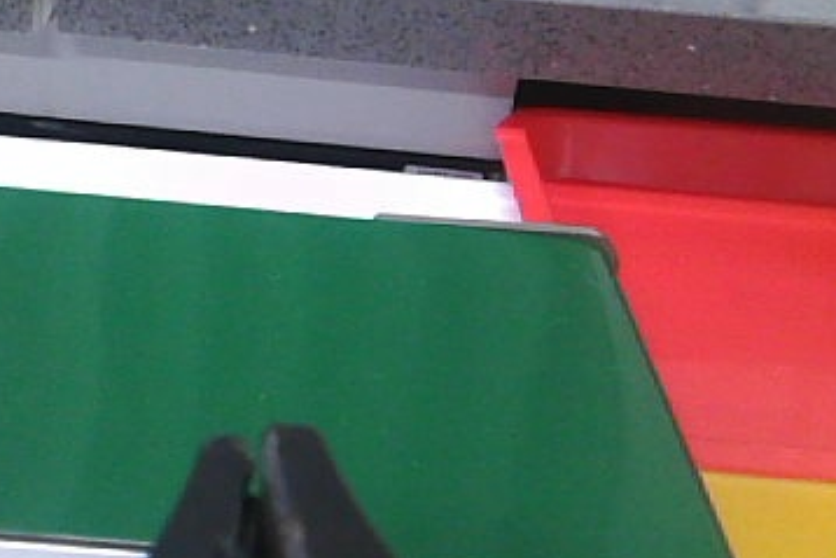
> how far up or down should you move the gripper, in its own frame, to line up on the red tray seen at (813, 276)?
0.131 metres down
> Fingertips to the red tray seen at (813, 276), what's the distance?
0.449 metres
